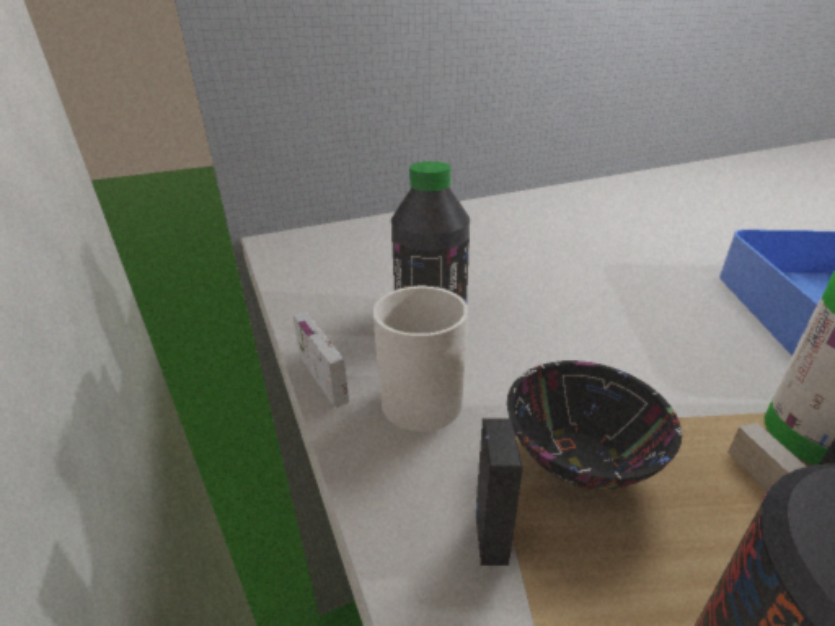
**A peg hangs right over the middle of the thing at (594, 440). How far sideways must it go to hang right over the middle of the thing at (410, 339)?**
About 104 mm

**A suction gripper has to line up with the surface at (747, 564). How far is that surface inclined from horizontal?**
About 90 degrees

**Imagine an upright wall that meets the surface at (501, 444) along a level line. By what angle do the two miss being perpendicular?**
About 0 degrees

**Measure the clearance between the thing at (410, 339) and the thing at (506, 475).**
About 62 mm

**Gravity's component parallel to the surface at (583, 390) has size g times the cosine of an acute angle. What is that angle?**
About 32 degrees

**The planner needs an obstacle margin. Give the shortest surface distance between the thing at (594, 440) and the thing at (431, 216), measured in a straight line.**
About 104 mm

